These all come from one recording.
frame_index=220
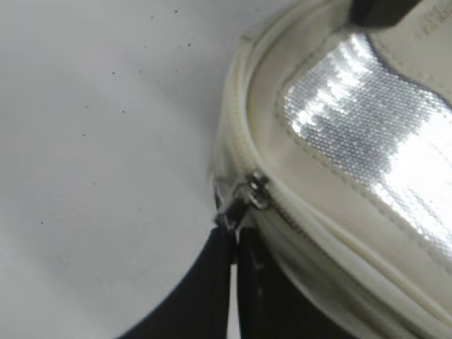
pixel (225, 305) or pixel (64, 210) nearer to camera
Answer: pixel (225, 305)
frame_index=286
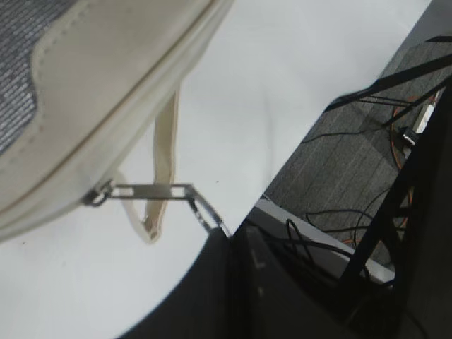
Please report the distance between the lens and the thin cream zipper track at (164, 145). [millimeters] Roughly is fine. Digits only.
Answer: 244
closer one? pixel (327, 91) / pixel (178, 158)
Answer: pixel (178, 158)
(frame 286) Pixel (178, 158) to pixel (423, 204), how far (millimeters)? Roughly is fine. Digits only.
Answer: 263
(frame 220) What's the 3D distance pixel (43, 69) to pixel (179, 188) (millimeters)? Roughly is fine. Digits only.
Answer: 130
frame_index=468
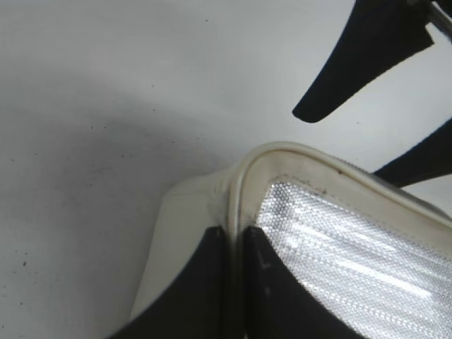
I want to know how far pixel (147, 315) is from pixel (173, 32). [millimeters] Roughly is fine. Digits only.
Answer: 258
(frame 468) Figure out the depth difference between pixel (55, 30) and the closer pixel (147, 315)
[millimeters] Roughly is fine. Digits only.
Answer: 192
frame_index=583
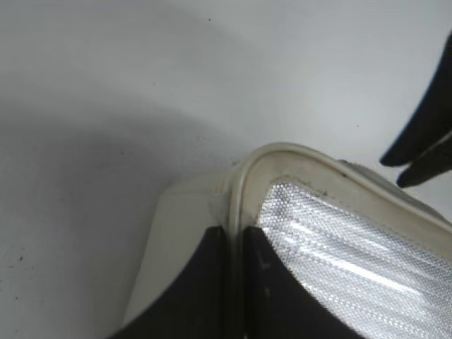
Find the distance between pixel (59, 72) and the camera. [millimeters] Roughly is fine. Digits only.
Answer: 255
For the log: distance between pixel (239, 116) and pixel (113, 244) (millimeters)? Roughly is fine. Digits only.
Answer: 138
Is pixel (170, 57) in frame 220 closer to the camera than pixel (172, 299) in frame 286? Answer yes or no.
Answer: No
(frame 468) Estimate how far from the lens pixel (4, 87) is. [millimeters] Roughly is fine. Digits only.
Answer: 245
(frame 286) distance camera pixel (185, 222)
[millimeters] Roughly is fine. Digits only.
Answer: 247
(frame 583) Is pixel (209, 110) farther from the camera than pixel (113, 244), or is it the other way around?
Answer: pixel (209, 110)
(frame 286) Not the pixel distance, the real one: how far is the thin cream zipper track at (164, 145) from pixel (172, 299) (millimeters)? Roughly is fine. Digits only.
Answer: 175
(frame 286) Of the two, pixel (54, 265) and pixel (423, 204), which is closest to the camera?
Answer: pixel (54, 265)
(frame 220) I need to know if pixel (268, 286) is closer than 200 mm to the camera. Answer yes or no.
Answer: Yes
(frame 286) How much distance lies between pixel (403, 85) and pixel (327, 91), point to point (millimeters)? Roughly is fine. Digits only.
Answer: 1122
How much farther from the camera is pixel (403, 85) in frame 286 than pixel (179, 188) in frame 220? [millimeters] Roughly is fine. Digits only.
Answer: 1027
